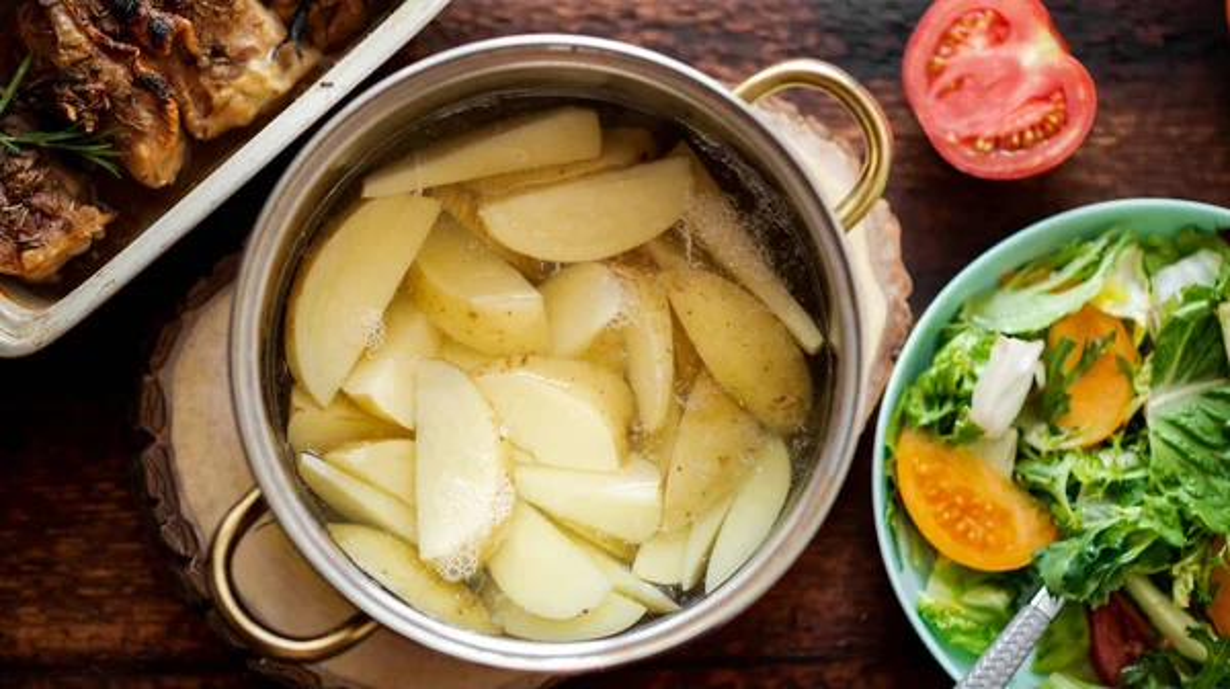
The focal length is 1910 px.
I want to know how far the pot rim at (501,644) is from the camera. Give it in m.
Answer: 0.639 m
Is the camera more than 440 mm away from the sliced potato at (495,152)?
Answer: yes
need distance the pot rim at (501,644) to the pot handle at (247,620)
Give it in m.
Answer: 0.085 m
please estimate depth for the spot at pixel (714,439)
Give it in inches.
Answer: 26.4 in
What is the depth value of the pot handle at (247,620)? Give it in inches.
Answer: 25.0 in
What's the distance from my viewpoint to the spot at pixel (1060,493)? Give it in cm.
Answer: 71.8 cm
